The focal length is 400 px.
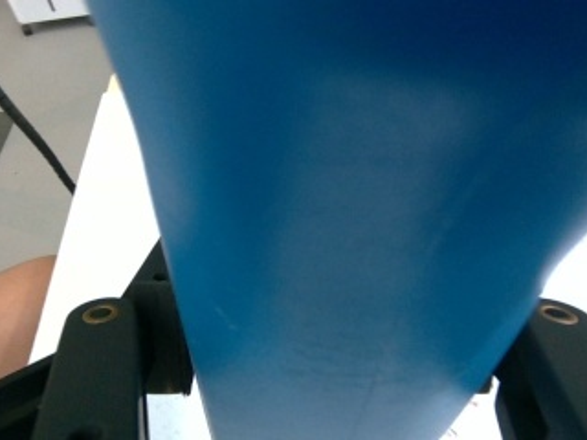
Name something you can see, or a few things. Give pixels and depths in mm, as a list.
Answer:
- bottle (389,184): 40 mm

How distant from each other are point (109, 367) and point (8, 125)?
1350mm

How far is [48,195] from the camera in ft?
3.10

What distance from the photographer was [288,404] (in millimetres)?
71

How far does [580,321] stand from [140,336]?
0.08 metres

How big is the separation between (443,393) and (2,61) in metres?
1.58

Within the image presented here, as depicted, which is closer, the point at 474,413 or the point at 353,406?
the point at 353,406

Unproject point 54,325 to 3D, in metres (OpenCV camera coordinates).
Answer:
(-0.173, 0.076, 0.274)

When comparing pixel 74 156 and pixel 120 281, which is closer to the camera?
pixel 120 281

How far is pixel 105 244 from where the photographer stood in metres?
0.32

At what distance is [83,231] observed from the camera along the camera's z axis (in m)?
0.33

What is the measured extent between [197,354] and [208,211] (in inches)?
1.47

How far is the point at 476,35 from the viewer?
32mm

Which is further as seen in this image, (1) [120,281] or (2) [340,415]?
(1) [120,281]

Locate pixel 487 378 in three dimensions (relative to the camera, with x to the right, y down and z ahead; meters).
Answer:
(0.036, 0.030, 0.078)

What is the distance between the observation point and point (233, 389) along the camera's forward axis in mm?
72

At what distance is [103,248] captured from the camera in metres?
0.32

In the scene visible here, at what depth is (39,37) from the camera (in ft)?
4.25
